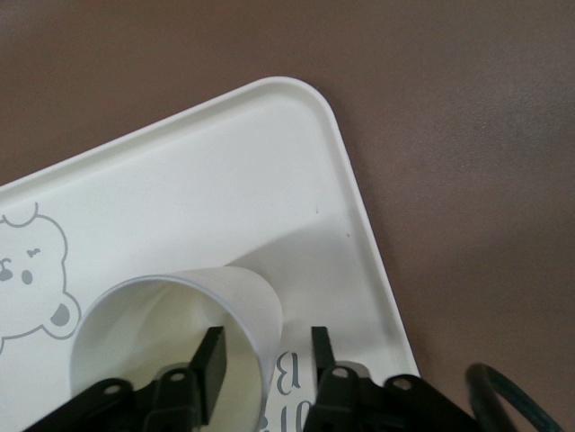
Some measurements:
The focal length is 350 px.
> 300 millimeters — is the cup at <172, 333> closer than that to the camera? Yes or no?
yes
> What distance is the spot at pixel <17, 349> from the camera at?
about 23.2 centimeters
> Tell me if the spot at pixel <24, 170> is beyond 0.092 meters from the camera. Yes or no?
yes
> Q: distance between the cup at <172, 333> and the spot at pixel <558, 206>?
about 21.1 centimeters
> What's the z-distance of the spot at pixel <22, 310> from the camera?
about 23.0 centimeters
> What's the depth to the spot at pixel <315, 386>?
about 13.5 centimeters
